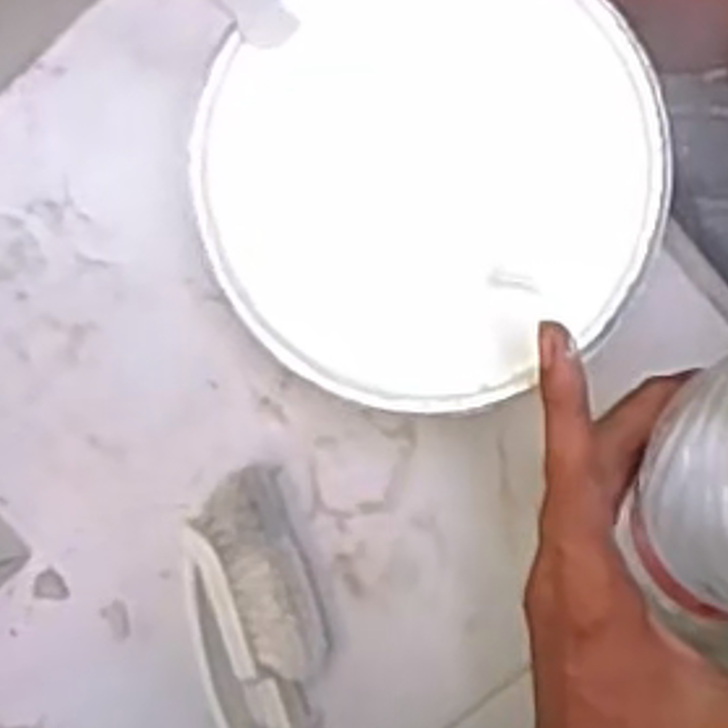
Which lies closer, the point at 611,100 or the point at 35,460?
the point at 611,100

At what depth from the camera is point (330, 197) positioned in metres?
0.539

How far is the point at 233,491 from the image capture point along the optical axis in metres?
0.644

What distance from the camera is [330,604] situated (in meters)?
0.678

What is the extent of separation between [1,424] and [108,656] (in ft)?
0.395

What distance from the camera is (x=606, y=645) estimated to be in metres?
0.486

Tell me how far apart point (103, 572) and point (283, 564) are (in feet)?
0.335

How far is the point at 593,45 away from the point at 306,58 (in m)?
0.099

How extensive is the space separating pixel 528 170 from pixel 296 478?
21.3cm

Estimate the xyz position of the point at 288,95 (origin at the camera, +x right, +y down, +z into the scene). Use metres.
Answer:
(-0.026, -0.093, 0.536)

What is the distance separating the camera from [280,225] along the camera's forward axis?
539 mm

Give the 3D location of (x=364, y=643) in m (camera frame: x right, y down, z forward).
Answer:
(0.000, 0.129, 0.678)

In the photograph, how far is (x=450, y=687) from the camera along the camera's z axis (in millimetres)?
673

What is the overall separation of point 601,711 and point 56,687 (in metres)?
0.315

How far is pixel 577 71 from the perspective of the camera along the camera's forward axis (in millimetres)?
518

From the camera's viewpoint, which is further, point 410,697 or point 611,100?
point 410,697

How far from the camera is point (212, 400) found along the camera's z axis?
0.689 metres

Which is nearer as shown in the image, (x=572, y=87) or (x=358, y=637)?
(x=572, y=87)

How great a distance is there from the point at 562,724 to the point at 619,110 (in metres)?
0.212

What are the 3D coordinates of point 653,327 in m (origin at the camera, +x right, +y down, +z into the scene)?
(0.123, -0.015, 0.628)

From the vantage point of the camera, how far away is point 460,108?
0.530 meters
